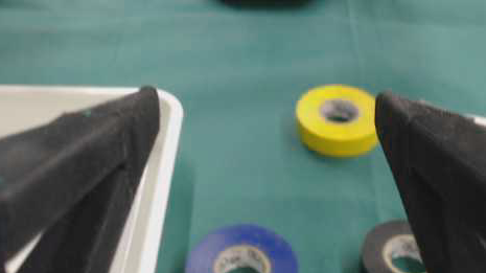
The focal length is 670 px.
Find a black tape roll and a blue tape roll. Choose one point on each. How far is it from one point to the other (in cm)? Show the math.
Black tape roll: at (390, 241), depth ≈ 46.2 cm
Blue tape roll: at (236, 246), depth ≈ 45.5 cm
Offset in the image plane ≈ 10.6 cm
Depth offset = 46.2 − 45.5 = 0.7 cm
Distance = √(offset in the image plane² + depth offset²) = √(10.6² + 0.7²) = 10.6 cm
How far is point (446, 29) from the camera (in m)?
0.728
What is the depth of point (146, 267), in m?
0.411
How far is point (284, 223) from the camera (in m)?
0.496
